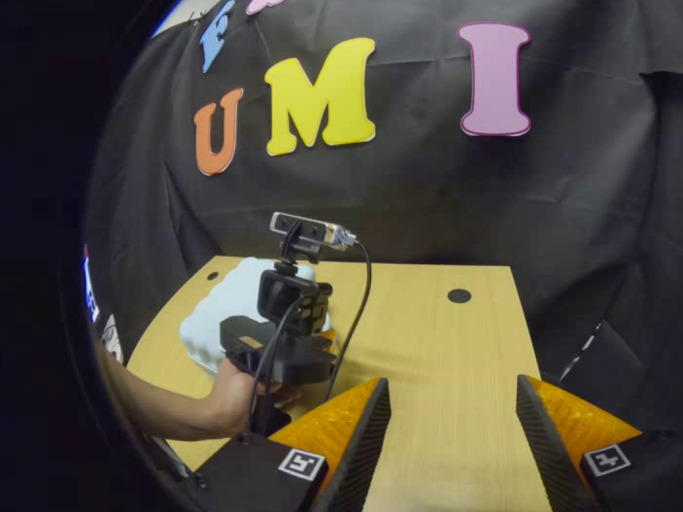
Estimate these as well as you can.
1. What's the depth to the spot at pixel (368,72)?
By my estimate, the spot at pixel (368,72) is 726 mm from the camera.
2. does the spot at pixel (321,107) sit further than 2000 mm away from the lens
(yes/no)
No
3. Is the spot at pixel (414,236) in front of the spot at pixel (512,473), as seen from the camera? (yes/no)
No
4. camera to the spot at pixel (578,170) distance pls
The scene depth at the spot at pixel (578,170) is 634 mm.
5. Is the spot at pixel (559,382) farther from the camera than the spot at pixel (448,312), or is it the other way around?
Of the spot at pixel (559,382) and the spot at pixel (448,312), the one with the larger depth is the spot at pixel (559,382).
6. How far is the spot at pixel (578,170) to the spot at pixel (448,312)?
The actual distance between the spot at pixel (578,170) and the spot at pixel (448,312) is close to 550 mm.
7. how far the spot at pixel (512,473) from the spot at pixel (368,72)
The real-world distance between the spot at pixel (512,473) and the spot at pixel (368,72) is approximately 1031 mm.
